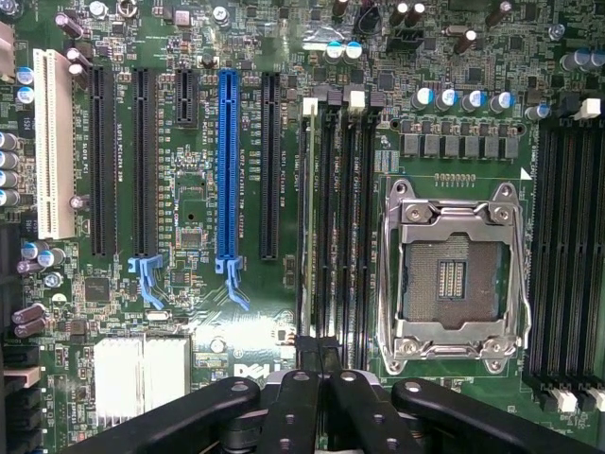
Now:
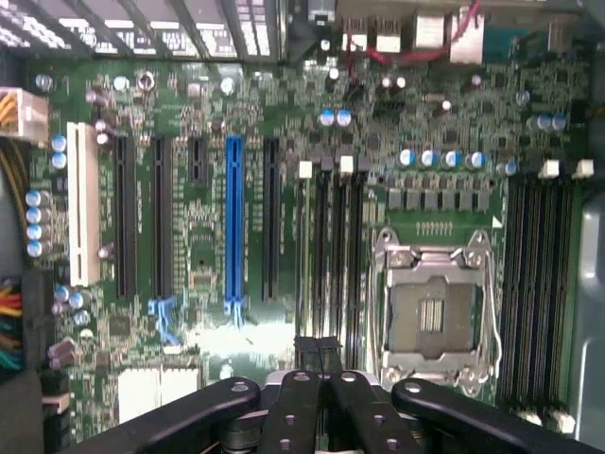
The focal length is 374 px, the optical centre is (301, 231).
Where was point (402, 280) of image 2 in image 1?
[418, 237]
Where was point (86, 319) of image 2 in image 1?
[58, 281]
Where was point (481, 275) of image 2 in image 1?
[508, 233]
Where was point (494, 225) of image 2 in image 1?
[523, 177]
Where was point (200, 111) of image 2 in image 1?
[190, 43]
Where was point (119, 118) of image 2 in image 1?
[96, 50]
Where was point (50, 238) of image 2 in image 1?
[17, 188]
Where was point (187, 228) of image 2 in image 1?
[174, 177]
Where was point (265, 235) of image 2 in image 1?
[263, 186]
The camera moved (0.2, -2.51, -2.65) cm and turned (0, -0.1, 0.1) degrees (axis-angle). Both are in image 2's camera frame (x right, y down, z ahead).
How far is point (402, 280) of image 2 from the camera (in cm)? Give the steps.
Same point in image 1: (418, 237)
Lens distortion: small
Corrected for the turn = (418, 237) rotated by (0, 0.1, -0.1) degrees = (419, 237)
Disparity in y = 237 - 280 = -43 px
Pixels from centre = 237 - 231 = 6 px
Depth = (focal length * move down - pixels from centre * move ahead) / disparity = (374 * (-2.51) - 6 * (-2.65)) / (-43) = (-938.74 - (-15.9)) / (-43) = -922.84 / (-43) = 21.5 cm
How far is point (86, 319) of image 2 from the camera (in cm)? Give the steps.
Same point in image 1: (58, 281)
Lens distortion: small
Corrected for the turn = (58, 281) rotated by (0, 0.1, -0.1) degrees = (59, 281)
Disparity in y = 281 - 319 = -38 px
Pixels from centre = 281 - 231 = 50 px
Depth = (focal length * move down - pixels from centre * move ahead) / disparity = (374 * (-2.51) - 50 * (-2.65)) / (-38) = (-938.74 - (-132.5)) / (-38) = -806.24 / (-38) = 21.2 cm
